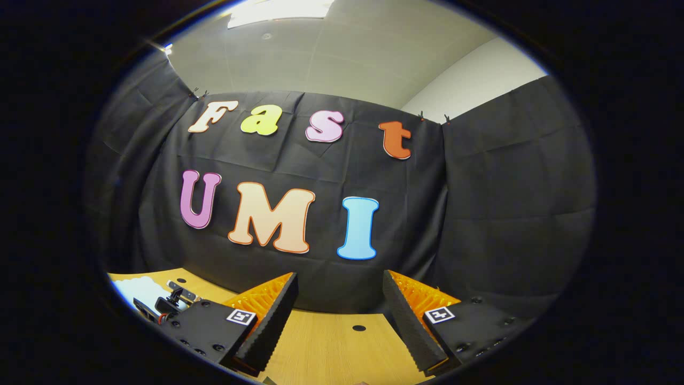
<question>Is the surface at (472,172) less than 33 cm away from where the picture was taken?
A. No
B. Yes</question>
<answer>A</answer>
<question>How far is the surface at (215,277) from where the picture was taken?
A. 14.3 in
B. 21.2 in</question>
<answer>B</answer>
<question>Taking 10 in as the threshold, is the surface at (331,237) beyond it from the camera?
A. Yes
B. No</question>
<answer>A</answer>
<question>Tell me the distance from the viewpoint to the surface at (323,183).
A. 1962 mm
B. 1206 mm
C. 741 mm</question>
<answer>C</answer>
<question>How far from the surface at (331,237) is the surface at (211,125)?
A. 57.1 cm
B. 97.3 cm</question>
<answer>B</answer>
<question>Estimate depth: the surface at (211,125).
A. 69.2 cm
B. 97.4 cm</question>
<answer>A</answer>
